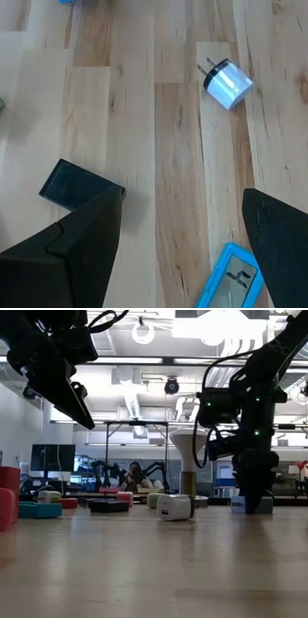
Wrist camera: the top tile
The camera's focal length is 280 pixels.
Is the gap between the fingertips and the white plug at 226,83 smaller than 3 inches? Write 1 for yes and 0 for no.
0
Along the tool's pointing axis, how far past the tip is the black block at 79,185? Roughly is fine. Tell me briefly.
Around 4 inches forward.
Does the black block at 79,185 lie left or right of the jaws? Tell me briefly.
I'm going with left.
